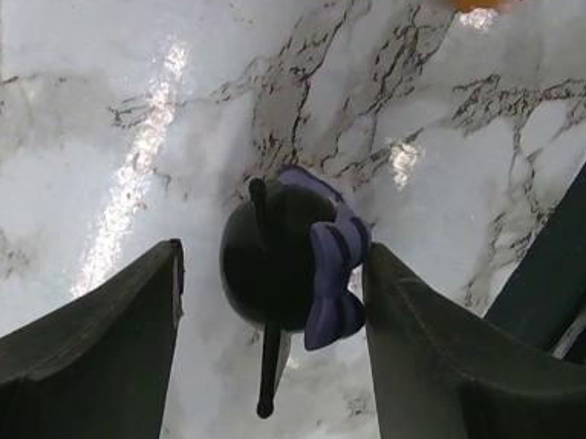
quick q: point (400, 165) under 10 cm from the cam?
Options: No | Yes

No

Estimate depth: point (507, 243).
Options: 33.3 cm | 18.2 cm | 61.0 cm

18.2 cm

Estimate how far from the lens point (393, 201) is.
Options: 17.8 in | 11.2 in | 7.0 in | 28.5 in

7.0 in

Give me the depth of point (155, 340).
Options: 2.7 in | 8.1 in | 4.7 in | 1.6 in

4.7 in

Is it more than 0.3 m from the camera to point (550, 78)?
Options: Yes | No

No

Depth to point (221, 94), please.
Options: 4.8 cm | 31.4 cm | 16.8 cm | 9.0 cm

16.8 cm

